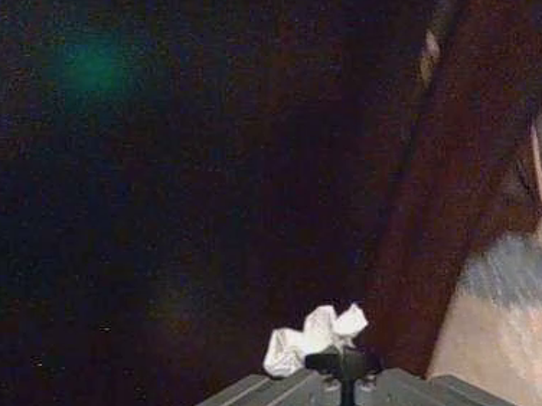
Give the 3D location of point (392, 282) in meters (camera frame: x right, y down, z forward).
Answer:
(0.090, 0.059, 0.408)

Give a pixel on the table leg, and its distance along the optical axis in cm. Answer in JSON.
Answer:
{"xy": [477, 159], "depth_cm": 34.9}

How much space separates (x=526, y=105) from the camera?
12.59 inches

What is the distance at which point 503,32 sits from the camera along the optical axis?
0.943 ft

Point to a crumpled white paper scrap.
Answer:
(316, 337)

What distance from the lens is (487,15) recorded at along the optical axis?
0.923 feet

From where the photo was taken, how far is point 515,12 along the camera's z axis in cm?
27.8

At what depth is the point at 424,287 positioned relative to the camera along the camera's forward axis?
16.13 inches

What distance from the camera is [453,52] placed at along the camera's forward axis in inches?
11.84

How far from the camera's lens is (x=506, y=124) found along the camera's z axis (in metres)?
0.330

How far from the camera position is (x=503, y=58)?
29.9 cm
